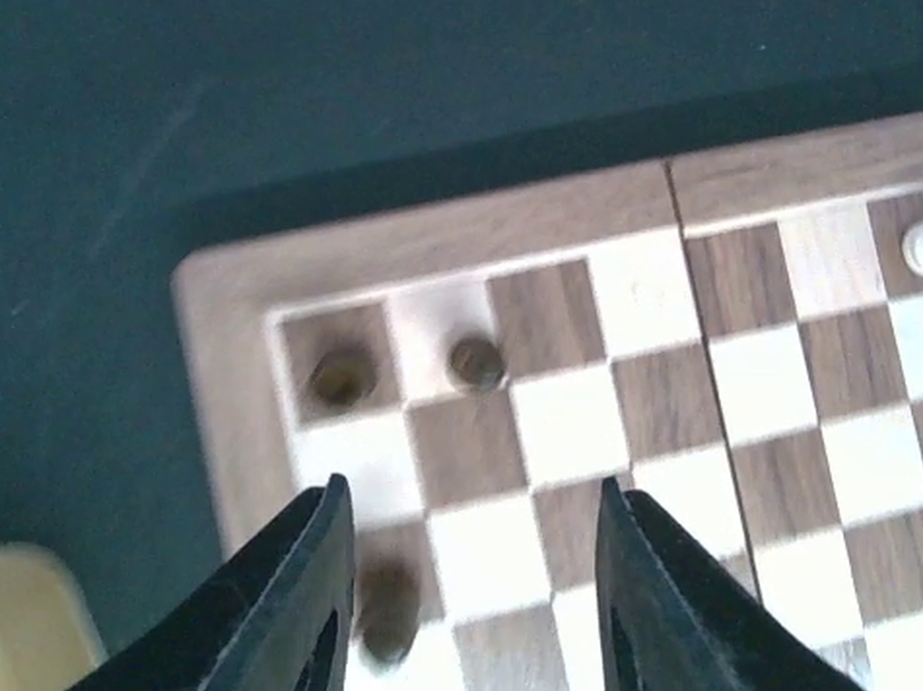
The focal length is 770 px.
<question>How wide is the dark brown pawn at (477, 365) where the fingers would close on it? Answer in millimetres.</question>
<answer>About 15 millimetres.</answer>
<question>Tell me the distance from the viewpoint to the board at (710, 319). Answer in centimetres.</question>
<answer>It's about 22.1 centimetres away.</answer>
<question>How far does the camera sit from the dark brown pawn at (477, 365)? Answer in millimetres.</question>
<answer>It's roughly 211 millimetres from the lens.</answer>
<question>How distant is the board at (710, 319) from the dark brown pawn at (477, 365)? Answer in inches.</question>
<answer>They're about 2.7 inches apart.</answer>
